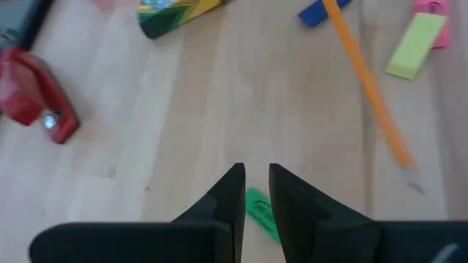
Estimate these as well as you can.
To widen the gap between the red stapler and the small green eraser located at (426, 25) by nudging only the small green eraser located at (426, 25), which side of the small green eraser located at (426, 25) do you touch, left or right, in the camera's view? left
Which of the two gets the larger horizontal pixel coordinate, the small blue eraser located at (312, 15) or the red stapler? the small blue eraser
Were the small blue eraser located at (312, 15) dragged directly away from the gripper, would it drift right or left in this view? right
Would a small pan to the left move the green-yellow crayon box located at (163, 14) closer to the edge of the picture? no
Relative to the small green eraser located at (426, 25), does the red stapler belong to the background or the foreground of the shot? the background
